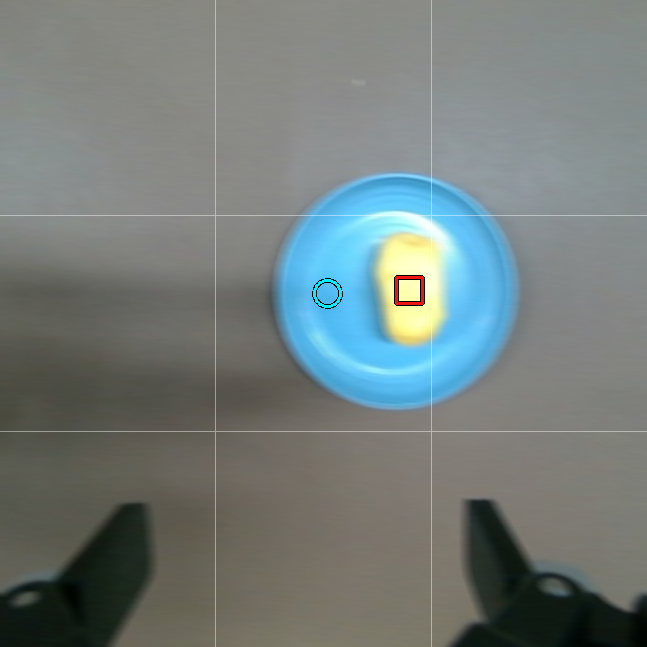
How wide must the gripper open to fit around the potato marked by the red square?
5.1 cm.
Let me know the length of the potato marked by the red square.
8.9 cm.
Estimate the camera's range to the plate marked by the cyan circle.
46.4 cm.
